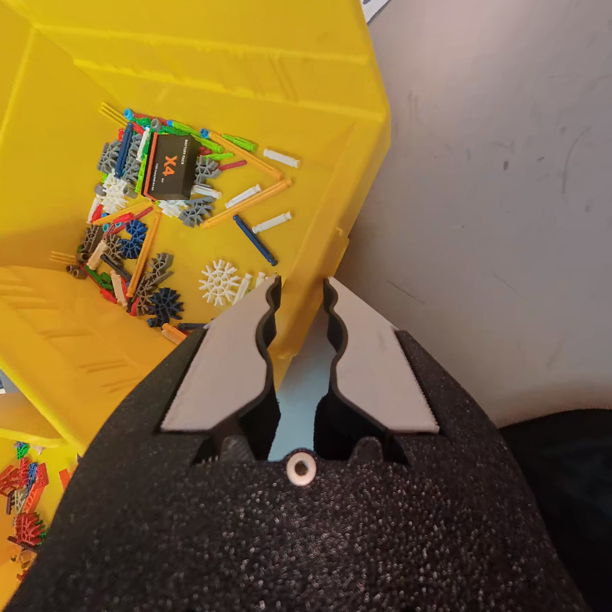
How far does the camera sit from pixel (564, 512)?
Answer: About 4.8 inches
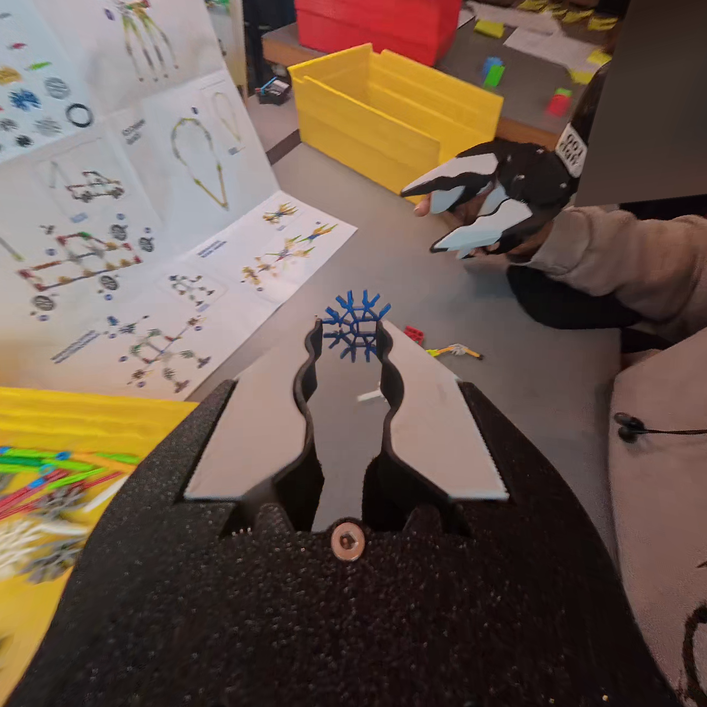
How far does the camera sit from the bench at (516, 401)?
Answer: About 12.8 inches
